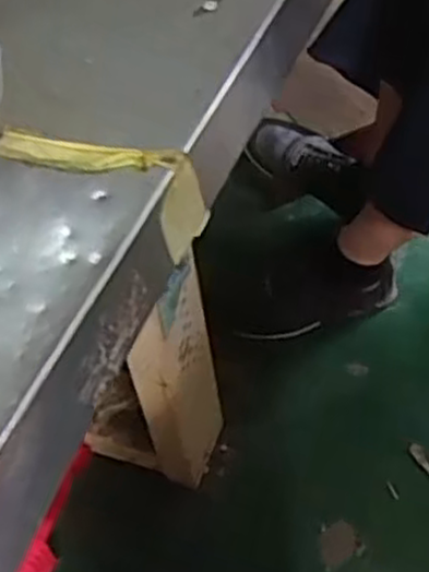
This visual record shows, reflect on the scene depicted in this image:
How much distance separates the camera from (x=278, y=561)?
3.331 ft

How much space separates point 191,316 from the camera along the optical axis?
88.1cm

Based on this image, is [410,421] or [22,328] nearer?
[22,328]

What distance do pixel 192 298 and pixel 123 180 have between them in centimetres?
42.9

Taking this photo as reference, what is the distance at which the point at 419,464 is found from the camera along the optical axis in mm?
1068

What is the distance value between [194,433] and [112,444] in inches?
4.81

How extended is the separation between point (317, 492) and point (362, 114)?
0.591m

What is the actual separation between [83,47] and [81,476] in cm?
68.4

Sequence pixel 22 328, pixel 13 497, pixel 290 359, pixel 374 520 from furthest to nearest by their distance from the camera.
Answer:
pixel 290 359 → pixel 374 520 → pixel 22 328 → pixel 13 497

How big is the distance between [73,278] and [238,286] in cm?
80.8

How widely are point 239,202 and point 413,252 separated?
0.331 metres

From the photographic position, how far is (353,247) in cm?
113.7

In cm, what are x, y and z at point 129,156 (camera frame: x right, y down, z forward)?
(-4.6, -7.1, 44.9)

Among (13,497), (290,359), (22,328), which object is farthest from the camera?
(290,359)

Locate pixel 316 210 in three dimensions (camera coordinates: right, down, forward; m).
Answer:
(0.165, -0.123, 1.332)

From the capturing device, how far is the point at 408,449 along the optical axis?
1.079 meters

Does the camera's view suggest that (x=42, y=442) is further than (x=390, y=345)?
No

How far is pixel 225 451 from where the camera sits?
1.091 metres

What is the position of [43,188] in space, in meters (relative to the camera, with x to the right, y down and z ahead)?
(-0.092, -0.053, 0.448)

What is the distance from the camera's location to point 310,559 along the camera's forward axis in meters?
1.010

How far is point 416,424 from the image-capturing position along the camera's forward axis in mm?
1093

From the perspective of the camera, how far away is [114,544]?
1.035 metres

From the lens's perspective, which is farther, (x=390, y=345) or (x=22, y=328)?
(x=390, y=345)
